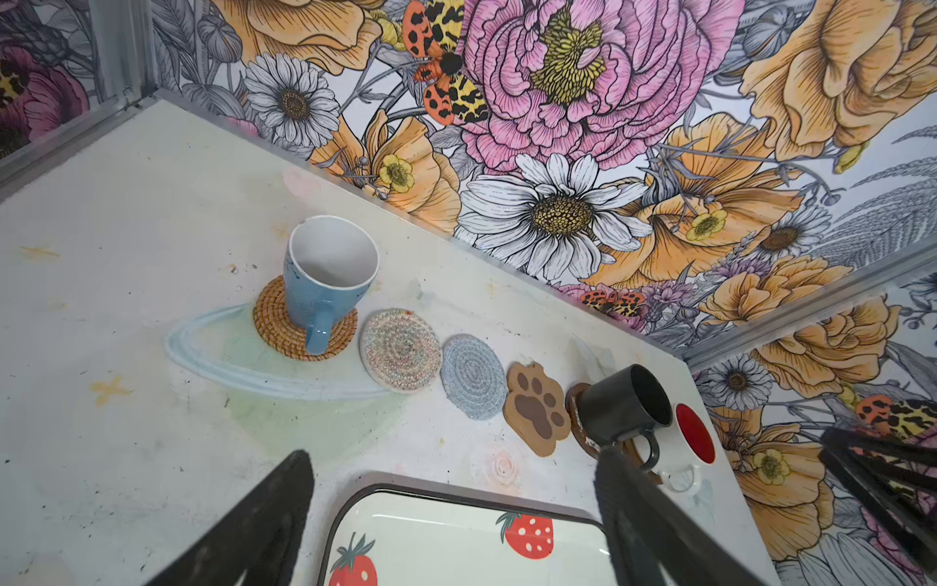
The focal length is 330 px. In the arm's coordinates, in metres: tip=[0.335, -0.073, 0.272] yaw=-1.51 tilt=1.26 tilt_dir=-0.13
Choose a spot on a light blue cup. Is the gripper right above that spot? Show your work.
Light blue cup: at (333, 259)
Going straight down, the gripper lands at: (286, 558)
Offset right in the image ≈ -0.038 m (measured parallel to the ground, though from here the point appears right of the landing spot)
Offset up in the image ≈ 0.233 m
Image right, in the arm's axes = (cos(yaw), sin(yaw)) = (cos(-1.51), sin(-1.51)) = (0.061, -0.998)
Image up, in the arm's axes = (-sin(yaw), cos(yaw)) = (0.998, 0.061)
Move = offset right · image right + offset up · image up = -0.038 · (0.061, -0.998) + 0.233 · (0.998, 0.061) = (0.230, 0.052) m
Target = tip + move = (0.335, -0.073) + (0.230, 0.052) = (0.565, -0.021) m
Length of the move = √(0.230² + 0.052²) = 0.236 m
Lined up (within 0.02 m)? 0.236 ≥ 0.02, so no
